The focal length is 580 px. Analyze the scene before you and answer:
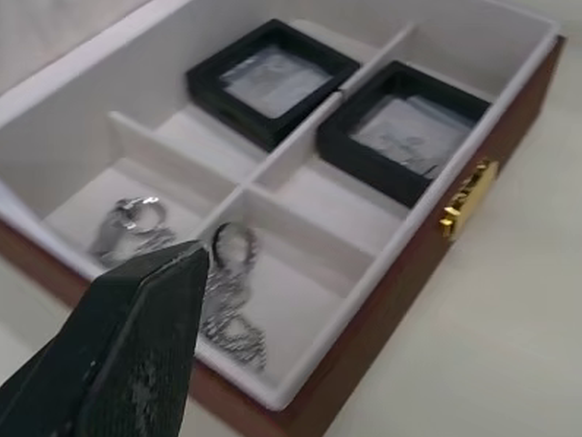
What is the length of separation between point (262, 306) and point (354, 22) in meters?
0.19

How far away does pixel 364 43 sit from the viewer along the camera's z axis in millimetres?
341

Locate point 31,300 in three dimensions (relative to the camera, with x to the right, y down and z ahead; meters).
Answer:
(-0.111, 0.035, 0.264)

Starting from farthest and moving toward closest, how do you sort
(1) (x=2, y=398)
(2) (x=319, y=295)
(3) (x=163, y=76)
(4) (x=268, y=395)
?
(3) (x=163, y=76), (2) (x=319, y=295), (4) (x=268, y=395), (1) (x=2, y=398)

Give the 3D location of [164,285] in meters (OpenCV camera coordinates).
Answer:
(-0.017, 0.009, 0.082)

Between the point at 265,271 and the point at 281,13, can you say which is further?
the point at 281,13

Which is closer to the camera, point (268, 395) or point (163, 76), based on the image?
point (268, 395)

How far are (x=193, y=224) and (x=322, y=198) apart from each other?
0.198 ft

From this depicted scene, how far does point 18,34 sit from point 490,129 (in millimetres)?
206

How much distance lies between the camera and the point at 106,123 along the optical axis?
0.28 meters

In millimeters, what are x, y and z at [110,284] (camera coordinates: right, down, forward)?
(-23, 8, 77)

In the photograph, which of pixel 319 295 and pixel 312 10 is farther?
pixel 312 10

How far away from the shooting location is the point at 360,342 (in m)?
0.20

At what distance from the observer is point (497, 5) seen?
0.27 metres

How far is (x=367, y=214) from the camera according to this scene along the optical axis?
267 mm

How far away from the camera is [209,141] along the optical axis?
30.7cm

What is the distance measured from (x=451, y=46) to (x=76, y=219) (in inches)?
8.27

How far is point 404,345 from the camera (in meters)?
0.23

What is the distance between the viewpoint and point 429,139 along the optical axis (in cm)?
29.0

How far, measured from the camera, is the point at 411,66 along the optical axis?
32.8 cm

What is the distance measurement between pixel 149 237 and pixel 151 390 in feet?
0.65

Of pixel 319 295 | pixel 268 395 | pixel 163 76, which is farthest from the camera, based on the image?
pixel 163 76

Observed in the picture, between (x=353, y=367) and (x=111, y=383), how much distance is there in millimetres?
148
